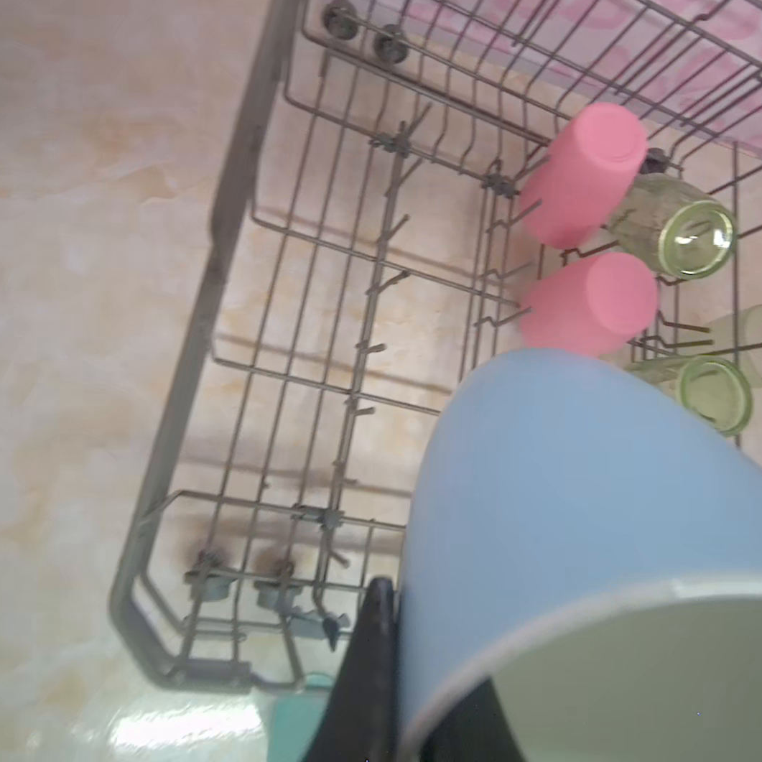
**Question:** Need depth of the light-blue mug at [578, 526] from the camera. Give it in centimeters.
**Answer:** 7.1 centimeters, roughly.

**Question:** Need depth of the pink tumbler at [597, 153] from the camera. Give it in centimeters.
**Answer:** 35.9 centimeters, roughly.

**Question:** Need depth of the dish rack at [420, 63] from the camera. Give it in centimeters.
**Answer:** 49.1 centimeters, roughly.

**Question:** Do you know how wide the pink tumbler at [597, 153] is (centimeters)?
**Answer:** Approximately 6.7 centimeters.

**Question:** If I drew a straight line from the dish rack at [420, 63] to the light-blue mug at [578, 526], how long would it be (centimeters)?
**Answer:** Roughly 50.6 centimeters.

